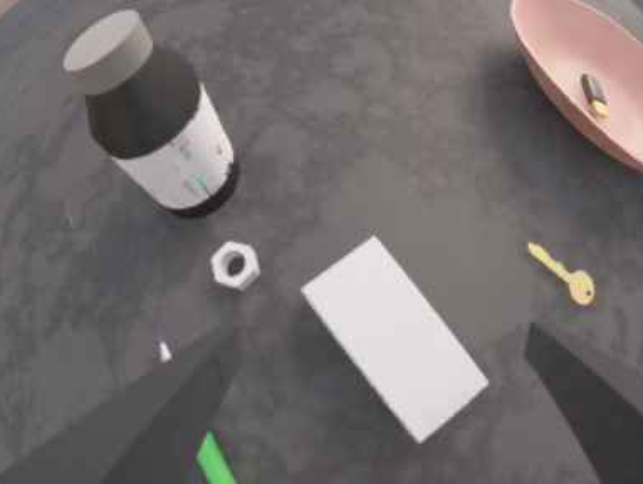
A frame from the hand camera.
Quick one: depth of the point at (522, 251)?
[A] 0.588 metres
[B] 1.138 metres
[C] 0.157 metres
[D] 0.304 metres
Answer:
C
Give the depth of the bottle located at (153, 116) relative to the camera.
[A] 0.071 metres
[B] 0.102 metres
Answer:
B
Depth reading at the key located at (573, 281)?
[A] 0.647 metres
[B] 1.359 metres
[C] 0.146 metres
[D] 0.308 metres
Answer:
C
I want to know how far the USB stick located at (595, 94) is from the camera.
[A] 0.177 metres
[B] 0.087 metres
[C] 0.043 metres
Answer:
A
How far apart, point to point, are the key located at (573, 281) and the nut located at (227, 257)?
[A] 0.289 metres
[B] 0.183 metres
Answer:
B
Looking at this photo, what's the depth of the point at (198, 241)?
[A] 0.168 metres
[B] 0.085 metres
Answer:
A
